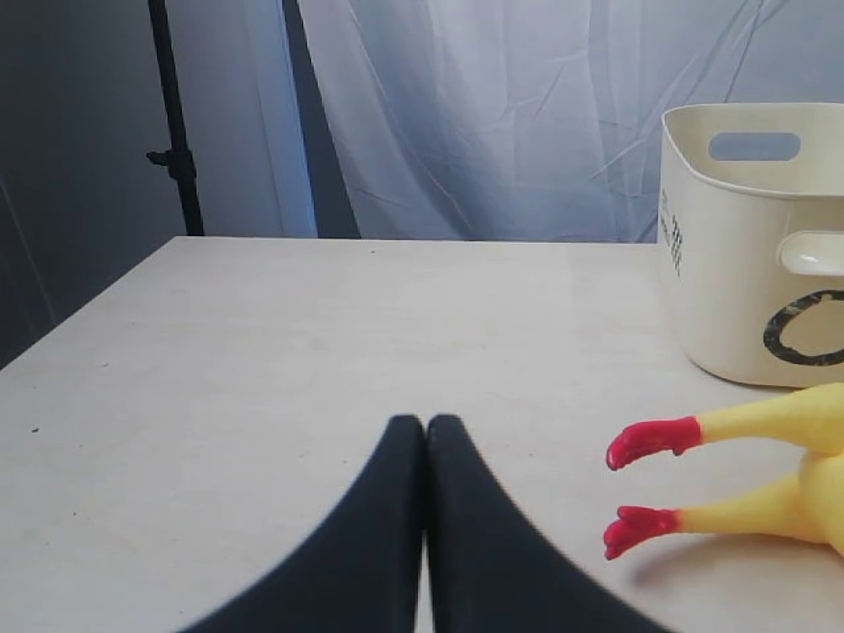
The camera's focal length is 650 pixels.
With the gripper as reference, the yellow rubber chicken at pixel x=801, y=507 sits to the right.
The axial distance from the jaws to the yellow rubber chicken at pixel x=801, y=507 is 158 millimeters.
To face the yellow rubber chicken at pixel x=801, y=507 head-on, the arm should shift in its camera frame down.
